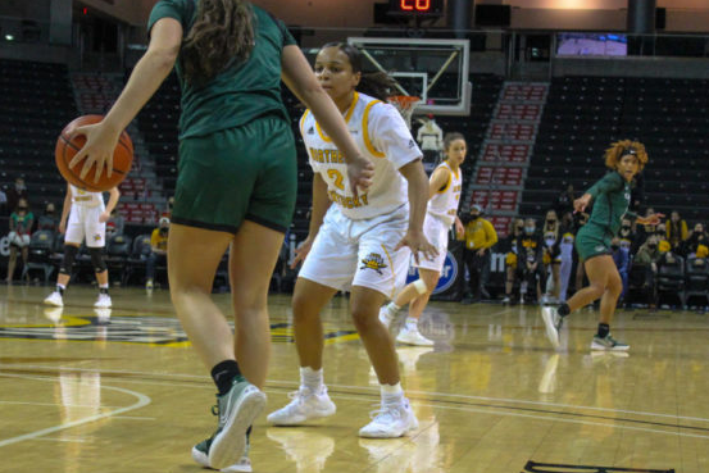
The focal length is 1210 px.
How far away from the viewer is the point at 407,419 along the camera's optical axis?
524cm

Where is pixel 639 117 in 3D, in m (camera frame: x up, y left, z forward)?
(2.81, -6.71, 28.76)

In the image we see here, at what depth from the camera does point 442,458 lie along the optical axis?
15.2ft

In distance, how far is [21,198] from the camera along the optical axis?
887 inches

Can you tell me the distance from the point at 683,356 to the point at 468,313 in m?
6.31

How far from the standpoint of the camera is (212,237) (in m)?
4.09

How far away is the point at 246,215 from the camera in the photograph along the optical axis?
4174mm

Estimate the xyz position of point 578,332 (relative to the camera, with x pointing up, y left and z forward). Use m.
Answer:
(-1.06, -2.47, 13.33)

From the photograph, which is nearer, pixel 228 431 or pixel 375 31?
pixel 228 431

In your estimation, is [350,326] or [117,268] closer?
[350,326]

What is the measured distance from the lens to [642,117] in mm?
28748

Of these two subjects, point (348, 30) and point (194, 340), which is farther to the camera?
point (348, 30)

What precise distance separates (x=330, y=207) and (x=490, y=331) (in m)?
7.43

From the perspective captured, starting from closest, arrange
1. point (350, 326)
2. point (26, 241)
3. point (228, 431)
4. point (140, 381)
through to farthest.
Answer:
point (228, 431)
point (140, 381)
point (350, 326)
point (26, 241)

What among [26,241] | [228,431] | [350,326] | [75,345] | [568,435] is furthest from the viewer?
[26,241]

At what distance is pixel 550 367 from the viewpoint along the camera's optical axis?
8.94m

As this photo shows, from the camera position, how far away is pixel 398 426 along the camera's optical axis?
16.9ft

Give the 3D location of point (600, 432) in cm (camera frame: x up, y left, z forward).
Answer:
(-90, -113, 553)

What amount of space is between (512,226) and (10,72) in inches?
591

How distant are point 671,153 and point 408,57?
7584mm

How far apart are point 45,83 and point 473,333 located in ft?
69.3

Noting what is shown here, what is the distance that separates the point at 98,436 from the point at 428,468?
1.38 m

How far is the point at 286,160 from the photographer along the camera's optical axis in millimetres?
4210
